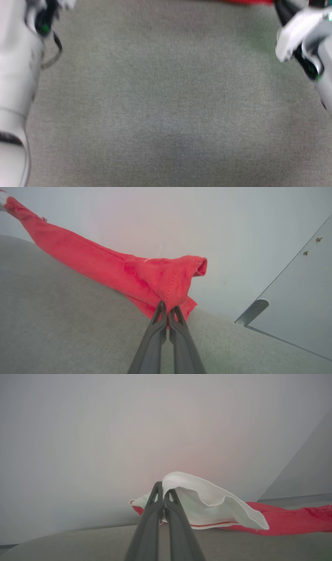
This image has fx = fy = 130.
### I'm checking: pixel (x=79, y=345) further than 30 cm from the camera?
No

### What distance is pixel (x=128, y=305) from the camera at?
25.0 cm

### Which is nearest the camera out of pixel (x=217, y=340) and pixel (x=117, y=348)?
Pixel (x=117, y=348)

